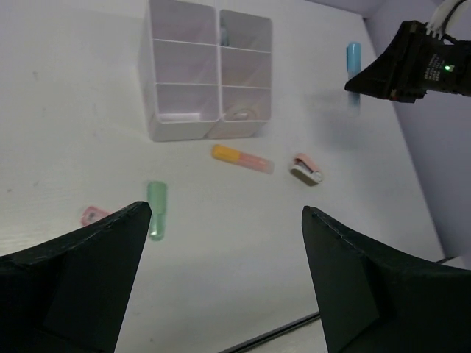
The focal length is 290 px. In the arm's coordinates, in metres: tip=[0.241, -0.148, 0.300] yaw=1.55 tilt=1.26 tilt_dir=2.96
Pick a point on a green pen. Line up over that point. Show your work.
Green pen: pixel (156, 187)
Spot straight below the gripper: (136, 254)
Error right in the picture ~ 0.015 m
Error up in the picture ~ 0.094 m
Picture right, in the arm's axes = (cos(yaw), sin(yaw)) = (cos(1.55), sin(1.55)) = (0.021, 1.000)
Picture up, in the arm's axes = (-sin(yaw), cos(yaw)) = (-1.000, 0.021)
Move = error right * picture right + error up * picture up = 0.015 * (0.021, 1.000) + 0.094 * (-1.000, 0.021) = (-0.094, 0.017) m
Target = tip + move = (0.241, -0.148) + (-0.094, 0.017) = (0.147, -0.131) m
Length of the move = sqrt((-0.094)**2 + 0.017**2) = 0.096 m
Lined up to begin with (within 0.02 m)? 0.096 >= 0.02, so no
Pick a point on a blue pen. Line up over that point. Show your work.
Blue pen: pixel (354, 49)
Spot straight below the gripper: (136, 254)
Error right in the picture ~ 0.253 m
Error up in the picture ~ 0.297 m
Picture right, in the arm's axes = (cos(yaw), sin(yaw)) = (cos(1.55), sin(1.55)) = (0.021, 1.000)
Picture up, in the arm's axes = (-sin(yaw), cos(yaw)) = (-1.000, 0.021)
Move = error right * picture right + error up * picture up = 0.253 * (0.021, 1.000) + 0.297 * (-1.000, 0.021) = (-0.292, 0.259) m
Target = tip + move = (0.241, -0.148) + (-0.292, 0.259) = (-0.051, 0.111) m
Length of the move = sqrt((-0.292)**2 + 0.259**2) = 0.390 m
Lined up to begin with (within 0.02 m)? 0.390 >= 0.02, so no
